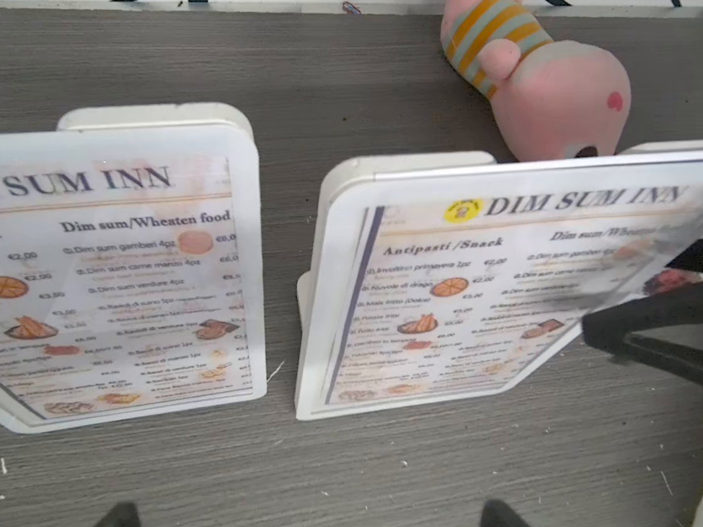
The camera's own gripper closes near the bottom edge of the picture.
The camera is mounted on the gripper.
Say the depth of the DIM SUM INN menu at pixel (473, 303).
I'd estimate 8 inches.
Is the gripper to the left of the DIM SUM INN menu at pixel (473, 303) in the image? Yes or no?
Yes
